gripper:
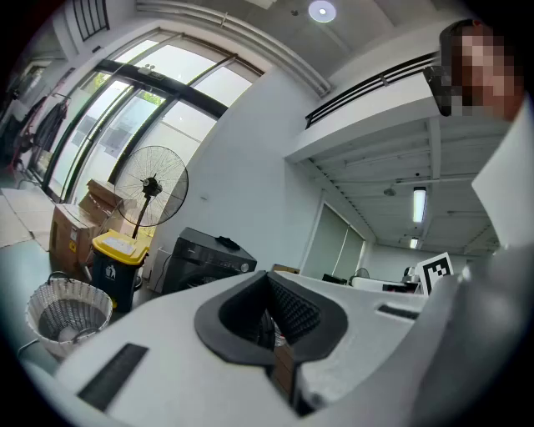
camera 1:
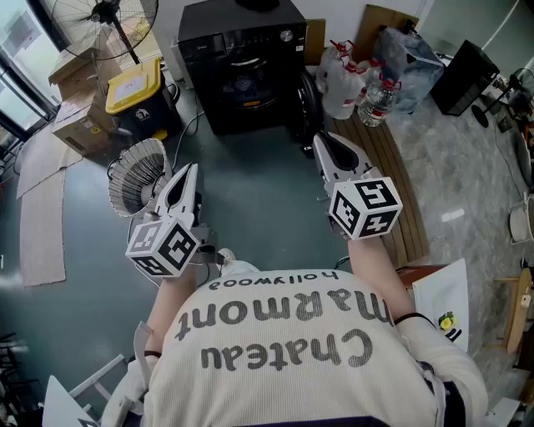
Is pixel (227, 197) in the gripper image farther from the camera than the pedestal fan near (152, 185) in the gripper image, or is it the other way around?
pixel (227, 197) in the gripper image
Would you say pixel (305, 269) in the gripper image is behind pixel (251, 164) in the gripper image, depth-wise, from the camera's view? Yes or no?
yes
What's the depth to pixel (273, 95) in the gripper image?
1.89 m
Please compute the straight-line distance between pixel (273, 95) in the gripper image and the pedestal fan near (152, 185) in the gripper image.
2.51 m
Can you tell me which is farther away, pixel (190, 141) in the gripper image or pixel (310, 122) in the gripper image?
pixel (310, 122) in the gripper image
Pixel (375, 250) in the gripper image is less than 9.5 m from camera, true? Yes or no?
yes
